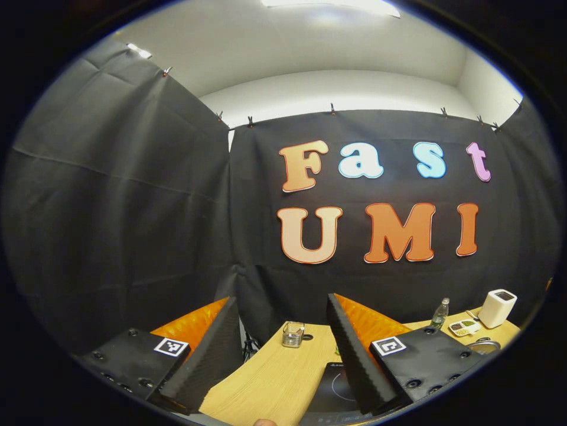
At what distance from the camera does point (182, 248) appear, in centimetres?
70.2 cm
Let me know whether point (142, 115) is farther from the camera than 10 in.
yes
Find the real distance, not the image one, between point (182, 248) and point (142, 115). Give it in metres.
0.646 m
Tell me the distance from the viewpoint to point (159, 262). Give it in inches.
22.4 in
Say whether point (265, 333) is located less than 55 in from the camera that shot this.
yes
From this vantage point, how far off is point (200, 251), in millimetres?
806 mm
